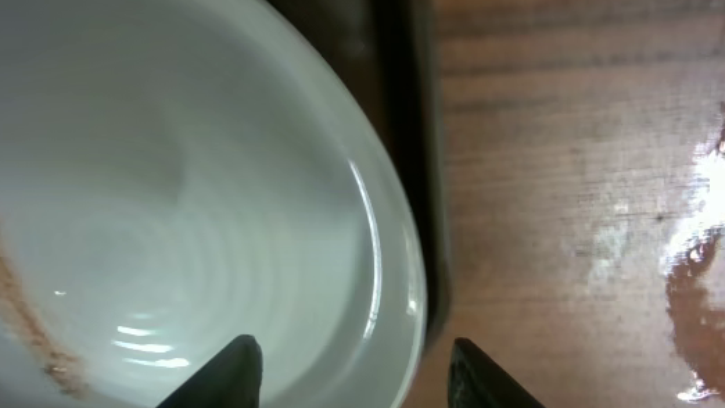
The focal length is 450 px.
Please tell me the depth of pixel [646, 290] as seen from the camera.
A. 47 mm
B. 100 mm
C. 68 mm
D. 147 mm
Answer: D
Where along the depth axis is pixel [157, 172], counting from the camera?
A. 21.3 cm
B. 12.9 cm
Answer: B
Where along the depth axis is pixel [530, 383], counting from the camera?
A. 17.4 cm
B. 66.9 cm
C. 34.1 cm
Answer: A
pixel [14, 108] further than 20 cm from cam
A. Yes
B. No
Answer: B
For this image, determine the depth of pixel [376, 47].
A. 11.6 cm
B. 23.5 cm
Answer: A
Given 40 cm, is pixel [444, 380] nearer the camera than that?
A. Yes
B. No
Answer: A
